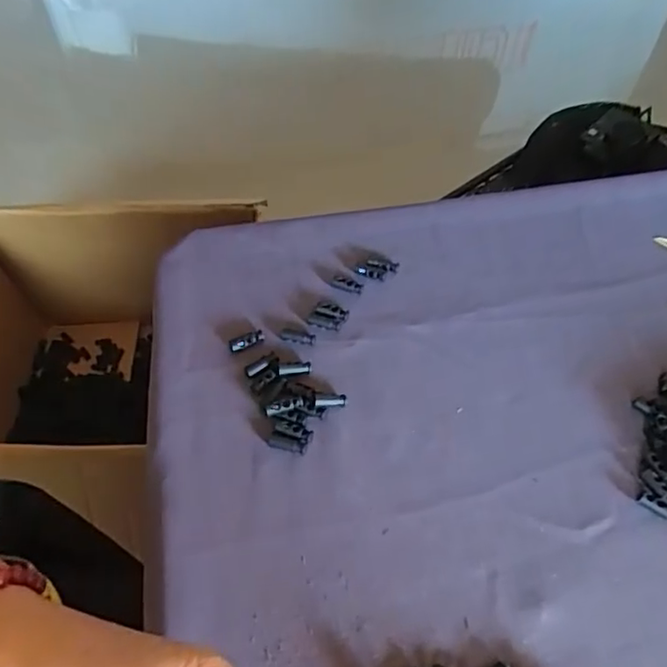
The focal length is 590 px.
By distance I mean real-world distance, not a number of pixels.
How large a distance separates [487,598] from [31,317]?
0.978 metres

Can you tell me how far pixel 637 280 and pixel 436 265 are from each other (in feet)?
0.517

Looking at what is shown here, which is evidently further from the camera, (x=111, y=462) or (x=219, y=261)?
(x=111, y=462)

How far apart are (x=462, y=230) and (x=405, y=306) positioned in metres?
0.098

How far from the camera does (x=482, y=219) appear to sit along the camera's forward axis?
1.625ft

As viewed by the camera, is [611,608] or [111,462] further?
[111,462]

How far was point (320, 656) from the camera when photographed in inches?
12.52

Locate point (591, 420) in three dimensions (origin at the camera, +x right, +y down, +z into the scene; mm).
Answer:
(172, 58, 399)

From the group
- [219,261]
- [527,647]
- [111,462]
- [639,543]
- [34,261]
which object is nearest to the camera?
[527,647]

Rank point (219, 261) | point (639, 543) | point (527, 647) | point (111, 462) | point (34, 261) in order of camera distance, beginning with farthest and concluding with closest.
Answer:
point (34, 261) > point (111, 462) > point (219, 261) > point (639, 543) > point (527, 647)

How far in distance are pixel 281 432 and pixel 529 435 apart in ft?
0.532

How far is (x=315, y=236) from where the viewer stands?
47.9 cm

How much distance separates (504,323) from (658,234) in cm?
17.4

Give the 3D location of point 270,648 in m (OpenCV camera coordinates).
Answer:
(-0.033, 0.167, 0.320)

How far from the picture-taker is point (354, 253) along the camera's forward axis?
18.58 inches

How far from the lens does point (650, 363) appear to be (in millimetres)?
420

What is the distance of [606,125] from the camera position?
780 mm

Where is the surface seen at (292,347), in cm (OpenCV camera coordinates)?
(-2.9, 1.0, 41.9)

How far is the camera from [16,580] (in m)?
0.252

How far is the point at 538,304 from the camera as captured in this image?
451mm

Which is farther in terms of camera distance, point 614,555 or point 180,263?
point 180,263

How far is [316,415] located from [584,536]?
0.175 m

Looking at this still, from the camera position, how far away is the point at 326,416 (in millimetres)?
389
